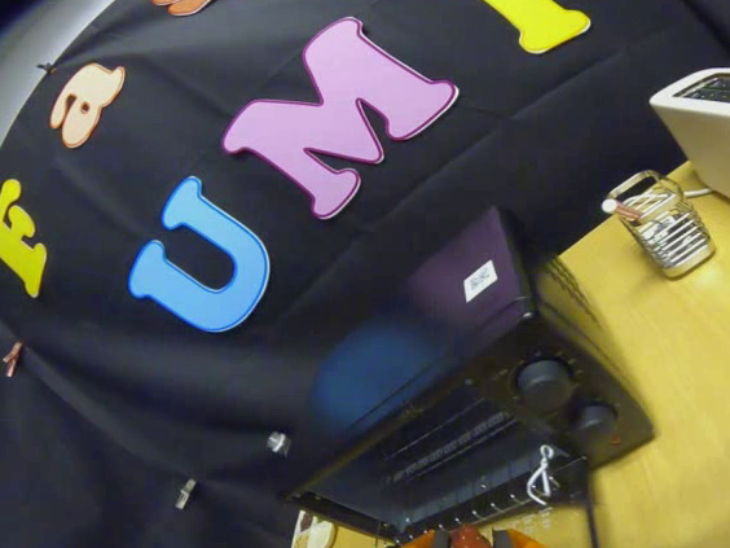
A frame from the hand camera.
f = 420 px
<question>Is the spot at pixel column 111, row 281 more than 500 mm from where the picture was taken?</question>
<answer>Yes</answer>
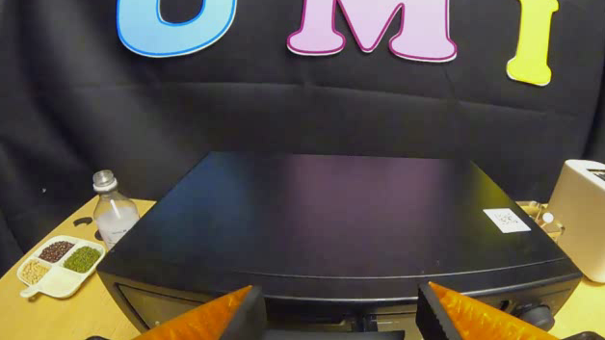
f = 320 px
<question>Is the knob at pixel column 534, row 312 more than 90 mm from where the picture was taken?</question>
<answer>Yes</answer>
